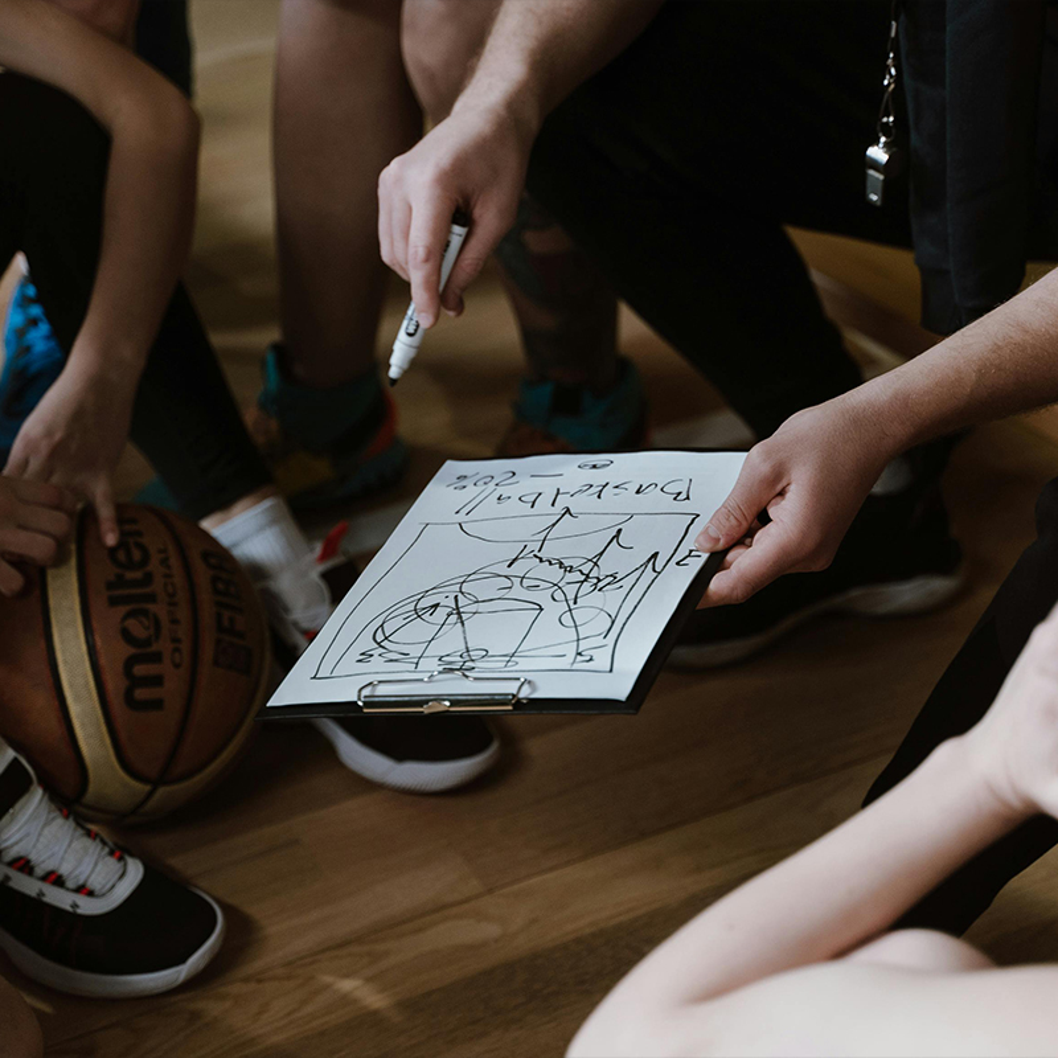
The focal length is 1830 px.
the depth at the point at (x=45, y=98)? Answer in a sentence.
Relative to the camera, the point at (x=45, y=98) sits at a depth of 1399 millimeters.
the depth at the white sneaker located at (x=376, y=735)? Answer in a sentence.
Relative to the camera, the white sneaker located at (x=376, y=735) sits at a depth of 1403 millimeters.
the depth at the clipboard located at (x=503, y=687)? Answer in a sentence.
Relative to the camera, the clipboard located at (x=503, y=687) sits at a depth of 1051 millimeters.
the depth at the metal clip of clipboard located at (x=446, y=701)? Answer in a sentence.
Relative to the camera, the metal clip of clipboard located at (x=446, y=701) sits at a depth of 1053 millimeters.
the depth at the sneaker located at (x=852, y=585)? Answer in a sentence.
Relative to the camera, the sneaker located at (x=852, y=585) sits at a depth of 1524 millimeters.
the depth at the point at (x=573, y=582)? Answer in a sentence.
Relative to the camera, the point at (x=573, y=582) sits at a depth of 1137 millimeters.
